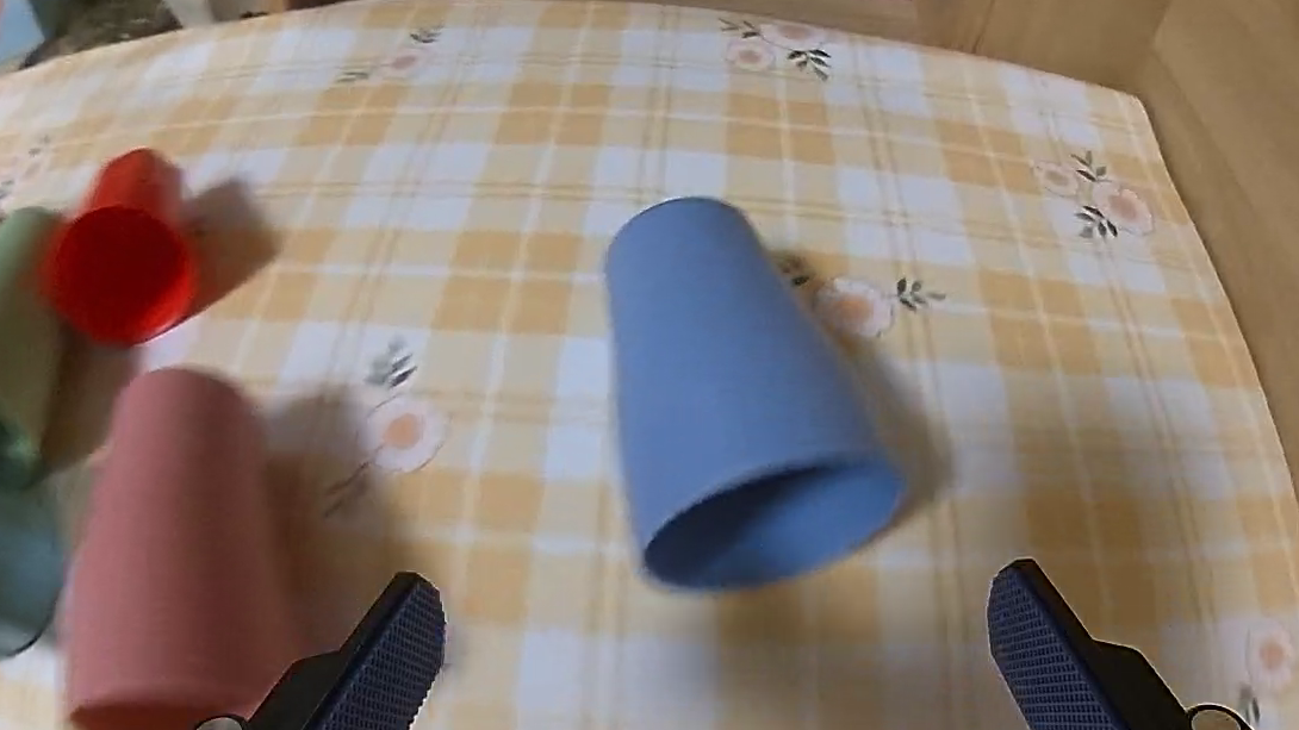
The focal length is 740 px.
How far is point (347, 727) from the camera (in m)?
0.077
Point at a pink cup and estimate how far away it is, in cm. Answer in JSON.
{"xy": [181, 625], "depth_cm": 13.2}
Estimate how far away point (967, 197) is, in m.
0.320
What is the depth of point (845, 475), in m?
0.213
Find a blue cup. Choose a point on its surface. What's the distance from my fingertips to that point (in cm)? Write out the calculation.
Where the fingertips would meet: at (713, 589), depth: about 12.9 cm
Blue cup: at (757, 469), depth: about 16.2 cm
Forward = object depth - fingertip depth = 16.2 - 12.9 = 3.3 cm
Right of the fingertips: about 1.0 cm
Down from the fingertips: about -1.8 cm
Total distance = sqrt(forward^2 + right^2 + down^2) = sqrt(3.3^2 + 1.0^2 + (-1.8)^2) = 3.9 cm
